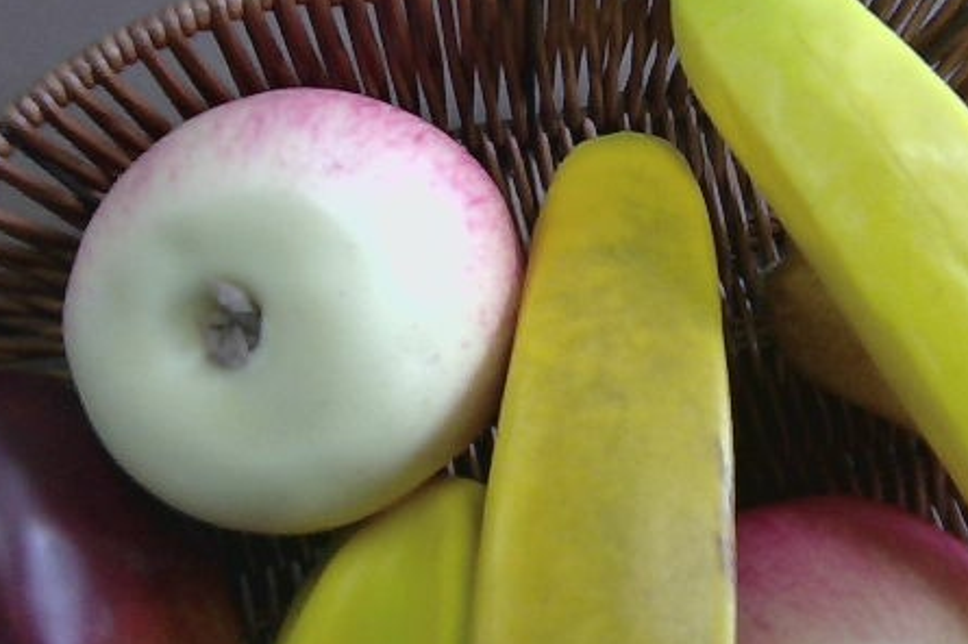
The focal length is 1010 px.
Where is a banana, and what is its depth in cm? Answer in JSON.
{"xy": [605, 608], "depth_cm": 12.3}
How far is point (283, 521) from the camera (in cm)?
16.7
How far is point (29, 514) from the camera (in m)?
0.17
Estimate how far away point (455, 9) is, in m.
0.21
